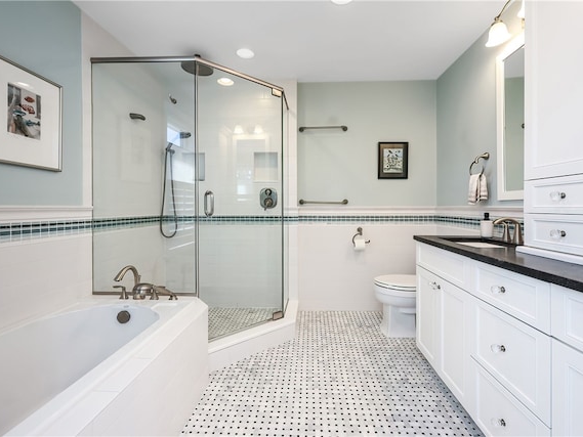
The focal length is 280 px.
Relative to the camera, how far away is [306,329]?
2.47 m

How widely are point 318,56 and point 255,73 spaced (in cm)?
66

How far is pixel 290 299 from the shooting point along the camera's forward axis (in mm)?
2868

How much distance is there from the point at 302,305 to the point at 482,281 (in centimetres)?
194

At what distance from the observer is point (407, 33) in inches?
79.2

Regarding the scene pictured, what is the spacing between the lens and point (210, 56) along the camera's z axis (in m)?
2.39

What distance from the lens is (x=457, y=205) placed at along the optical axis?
7.85ft

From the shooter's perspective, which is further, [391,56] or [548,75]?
[391,56]

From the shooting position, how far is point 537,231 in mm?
1264

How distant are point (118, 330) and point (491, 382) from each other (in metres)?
1.86

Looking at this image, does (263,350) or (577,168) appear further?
(263,350)

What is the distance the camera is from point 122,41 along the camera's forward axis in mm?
2165

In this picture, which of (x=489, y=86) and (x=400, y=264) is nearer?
(x=489, y=86)

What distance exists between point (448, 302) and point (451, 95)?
1.95m

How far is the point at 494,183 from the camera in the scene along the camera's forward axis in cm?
192

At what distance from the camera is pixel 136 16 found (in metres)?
1.87

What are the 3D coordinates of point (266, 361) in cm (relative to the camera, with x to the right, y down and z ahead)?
(-17, 98, 193)

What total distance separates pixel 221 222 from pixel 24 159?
4.48 ft

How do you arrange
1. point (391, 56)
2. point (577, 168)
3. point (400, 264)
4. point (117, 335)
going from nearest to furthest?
1. point (577, 168)
2. point (117, 335)
3. point (391, 56)
4. point (400, 264)

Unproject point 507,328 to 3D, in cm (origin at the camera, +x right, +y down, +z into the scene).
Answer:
(83, 42, 106)

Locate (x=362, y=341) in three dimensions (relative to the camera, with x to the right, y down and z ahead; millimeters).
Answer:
(566, 981, 2231)

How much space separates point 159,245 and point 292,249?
123cm

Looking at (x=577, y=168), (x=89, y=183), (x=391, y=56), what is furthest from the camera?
(x=391, y=56)
